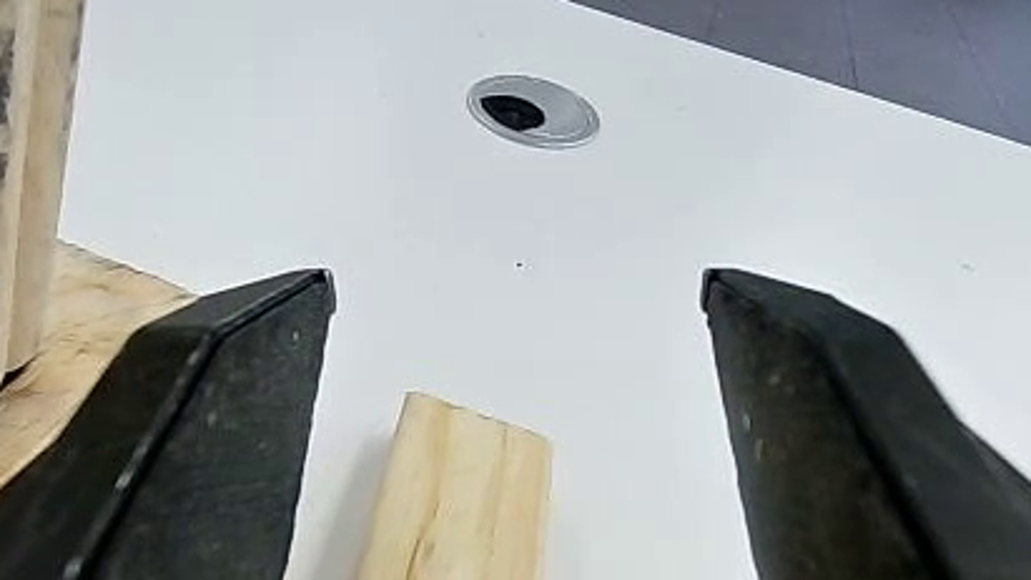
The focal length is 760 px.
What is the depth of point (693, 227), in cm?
28.3
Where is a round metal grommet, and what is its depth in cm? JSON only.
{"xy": [538, 111], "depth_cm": 32.5}
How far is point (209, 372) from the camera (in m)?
0.07
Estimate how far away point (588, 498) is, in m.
0.18
